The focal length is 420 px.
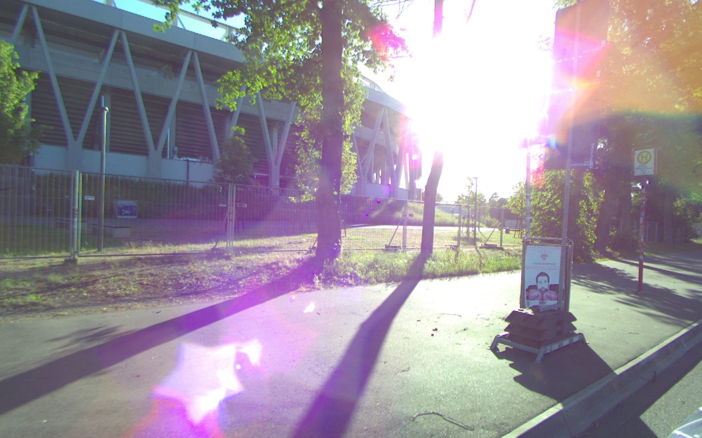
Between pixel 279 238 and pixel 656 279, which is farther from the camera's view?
pixel 279 238

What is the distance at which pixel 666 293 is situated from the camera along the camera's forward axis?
8715mm

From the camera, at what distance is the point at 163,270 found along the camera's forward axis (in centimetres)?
813

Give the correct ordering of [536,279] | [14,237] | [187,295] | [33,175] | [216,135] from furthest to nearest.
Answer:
[216,135] → [33,175] → [14,237] → [187,295] → [536,279]

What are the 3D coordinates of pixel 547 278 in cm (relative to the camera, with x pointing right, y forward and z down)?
(269, 571, 79)

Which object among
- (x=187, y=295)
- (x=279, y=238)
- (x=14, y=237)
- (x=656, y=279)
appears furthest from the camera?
(x=279, y=238)

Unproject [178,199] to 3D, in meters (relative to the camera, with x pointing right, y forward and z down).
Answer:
(-18.42, 44.60, -2.04)

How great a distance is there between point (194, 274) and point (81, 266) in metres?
2.28

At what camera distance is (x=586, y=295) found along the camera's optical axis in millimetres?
8077

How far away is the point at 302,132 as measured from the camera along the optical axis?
10520 millimetres

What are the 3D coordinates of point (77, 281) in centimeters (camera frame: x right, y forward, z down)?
(-443, 675, 98)

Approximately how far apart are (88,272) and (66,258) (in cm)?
225

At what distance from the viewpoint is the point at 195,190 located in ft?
158

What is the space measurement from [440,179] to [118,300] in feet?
31.1

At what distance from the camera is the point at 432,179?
505 inches

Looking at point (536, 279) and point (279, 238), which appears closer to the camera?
point (536, 279)

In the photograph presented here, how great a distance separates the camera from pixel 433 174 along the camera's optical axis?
12.8 m

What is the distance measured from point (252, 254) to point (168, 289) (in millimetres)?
5681

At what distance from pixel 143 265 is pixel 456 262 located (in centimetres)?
736

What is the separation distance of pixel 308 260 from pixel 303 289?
232 centimetres

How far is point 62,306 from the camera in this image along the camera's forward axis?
18.4ft

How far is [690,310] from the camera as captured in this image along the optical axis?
6.85m

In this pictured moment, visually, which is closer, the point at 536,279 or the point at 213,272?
the point at 536,279
